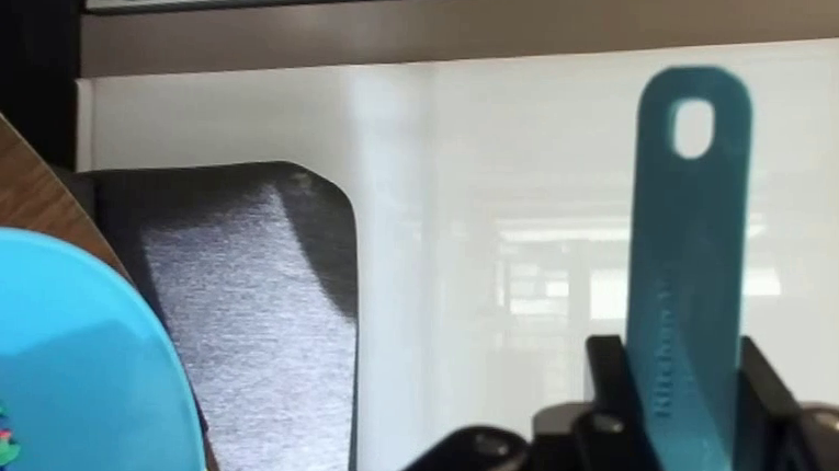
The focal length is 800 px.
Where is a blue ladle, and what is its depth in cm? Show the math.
Position in the image: (692, 210)
Edge pixels: (627, 321), (739, 315)
Apparent span = √((739 - 627)² + (321 - 315)²) = 112 px
Real span ≈ 2.2 cm
Depth = focal length × real span / apparent span = 800 × 2.2 / 112 = 15.7 cm
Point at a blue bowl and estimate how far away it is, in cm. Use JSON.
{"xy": [95, 417], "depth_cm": 25.2}
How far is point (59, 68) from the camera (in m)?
1.810
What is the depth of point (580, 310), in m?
1.283
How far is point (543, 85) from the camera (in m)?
1.332
